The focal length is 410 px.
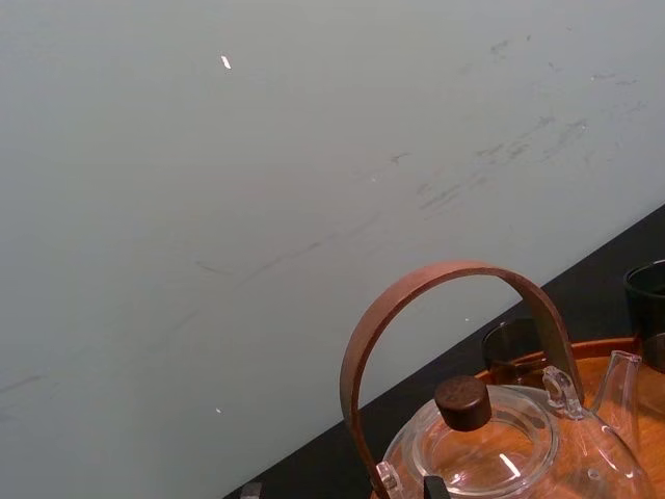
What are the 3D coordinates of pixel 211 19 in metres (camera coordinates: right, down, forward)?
(-0.107, -0.197, 0.349)

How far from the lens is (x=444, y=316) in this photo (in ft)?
1.59

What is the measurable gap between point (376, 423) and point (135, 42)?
1.403ft

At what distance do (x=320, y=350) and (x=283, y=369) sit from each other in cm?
4.4

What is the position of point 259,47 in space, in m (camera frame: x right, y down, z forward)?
(-0.068, -0.180, 0.365)

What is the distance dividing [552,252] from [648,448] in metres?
0.28

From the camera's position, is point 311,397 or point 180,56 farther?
point 311,397

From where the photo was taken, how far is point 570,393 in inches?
8.31

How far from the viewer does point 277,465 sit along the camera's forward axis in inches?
17.87

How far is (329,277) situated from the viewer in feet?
1.41

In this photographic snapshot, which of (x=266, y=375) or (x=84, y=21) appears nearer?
(x=84, y=21)

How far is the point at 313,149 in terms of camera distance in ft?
1.31

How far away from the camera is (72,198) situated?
34.9 cm

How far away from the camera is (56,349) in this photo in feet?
1.21

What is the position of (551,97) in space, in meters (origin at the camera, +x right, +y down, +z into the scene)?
(0.247, -0.175, 0.469)

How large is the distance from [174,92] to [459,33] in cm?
28.7

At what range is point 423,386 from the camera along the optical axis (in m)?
0.46

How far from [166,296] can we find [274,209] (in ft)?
0.43

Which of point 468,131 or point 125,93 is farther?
point 468,131

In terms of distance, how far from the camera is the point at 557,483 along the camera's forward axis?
18.1 centimetres

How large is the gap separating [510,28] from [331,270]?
0.32 meters
